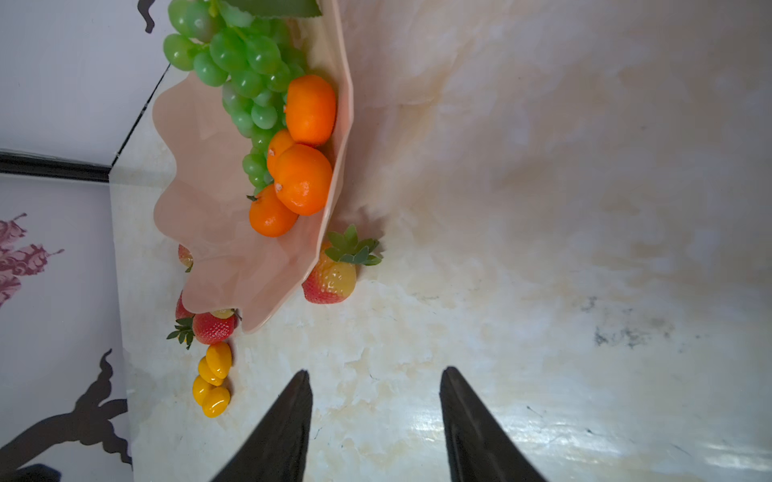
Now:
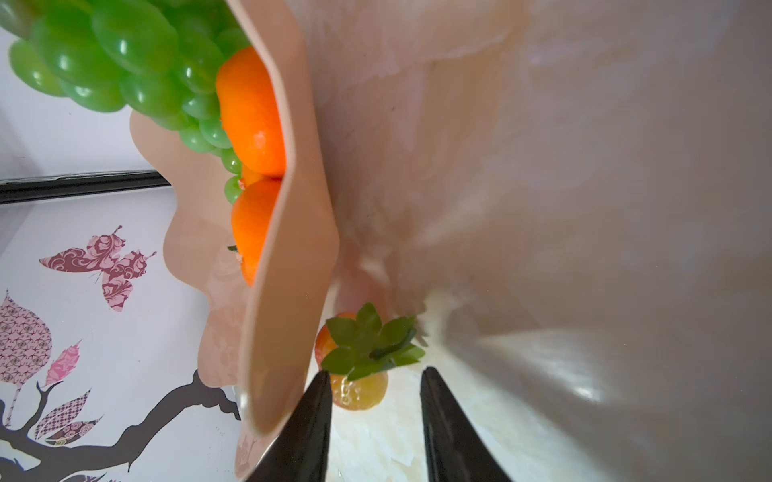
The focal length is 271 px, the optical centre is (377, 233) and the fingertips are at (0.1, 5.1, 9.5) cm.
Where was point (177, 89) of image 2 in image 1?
[262, 85]
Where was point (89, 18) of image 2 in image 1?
[243, 41]
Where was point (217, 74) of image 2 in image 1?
[291, 82]
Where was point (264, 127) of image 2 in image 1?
[316, 114]
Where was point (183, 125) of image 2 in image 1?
[239, 108]
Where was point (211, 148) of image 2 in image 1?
[251, 127]
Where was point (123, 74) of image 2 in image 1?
[243, 69]
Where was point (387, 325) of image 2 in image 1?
[360, 242]
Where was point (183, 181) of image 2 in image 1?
[187, 157]
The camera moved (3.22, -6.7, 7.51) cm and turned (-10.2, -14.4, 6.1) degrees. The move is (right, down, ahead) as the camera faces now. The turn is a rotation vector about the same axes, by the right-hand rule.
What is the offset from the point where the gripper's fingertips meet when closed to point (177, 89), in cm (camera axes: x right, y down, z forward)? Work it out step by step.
Match in image 1: (262, 85)
Lens distortion: small
Corrected for the turn = (262, 85) rotated by (10.2, 14.4, -6.1) degrees = (310, 42)
Parallax in x = 310 - 177 = 133 px
Pixels from centre = 310 - 377 = -67 px
Depth = (focal length × move right - pixels from centre × move ahead) / parallax = (271 × 3.22 - (-67) × 7.51) / 133 = (872.62 - (-503.17)) / 133 = 1375.79 / 133 = 10.3 cm
Right of the camera ≈ -7.6 cm
Down from the camera ≈ -5.1 cm
Offset = (right, down, depth) - fingertips = (-7.6, -5.1, 10.3) - (0.1, 5.1, 9.5) = (-7.7, -10.2, 0.8) cm
If I closed now, would that point be between the fingertips? no
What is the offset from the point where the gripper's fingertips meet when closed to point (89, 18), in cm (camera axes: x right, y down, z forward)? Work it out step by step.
Match in image 1: (243, 41)
Lens distortion: small
Corrected for the turn = (243, 41) rotated by (10.2, 14.4, -6.1) degrees = (285, -3)
Parallax in x = 285 - 89 = 196 px
Pixels from centre = 285 - 377 = -92 px
Depth = (focal length × move right - pixels from centre × move ahead) / parallax = (271 × 3.22 - (-92) × 7.51) / 196 = (872.62 - (-690.92)) / 196 = 1563.54 / 196 = 8.0 cm
Right of the camera ≈ -8.5 cm
Down from the camera ≈ -5.9 cm
Offset = (right, down, depth) - fingertips = (-8.5, -5.9, 8.0) - (0.1, 5.1, 9.5) = (-8.6, -11.0, -1.5) cm
If I closed now, would that point be between the fingertips? no
